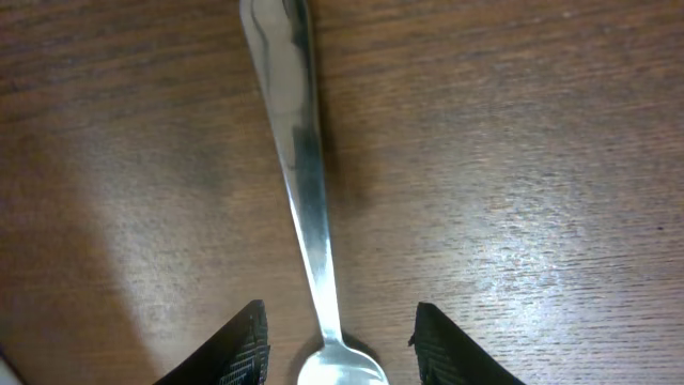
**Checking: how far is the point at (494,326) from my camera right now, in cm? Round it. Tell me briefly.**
Maybe 14 cm.

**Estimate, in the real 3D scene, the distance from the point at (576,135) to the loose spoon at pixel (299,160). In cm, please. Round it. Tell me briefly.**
~8 cm

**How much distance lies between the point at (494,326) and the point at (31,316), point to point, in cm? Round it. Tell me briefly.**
~19 cm

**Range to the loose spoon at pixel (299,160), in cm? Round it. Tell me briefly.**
The camera is 11 cm from the loose spoon at pixel (299,160).

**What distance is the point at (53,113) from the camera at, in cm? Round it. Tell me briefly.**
Depth: 11 cm.

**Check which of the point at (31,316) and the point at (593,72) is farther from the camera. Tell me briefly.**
That's the point at (31,316).

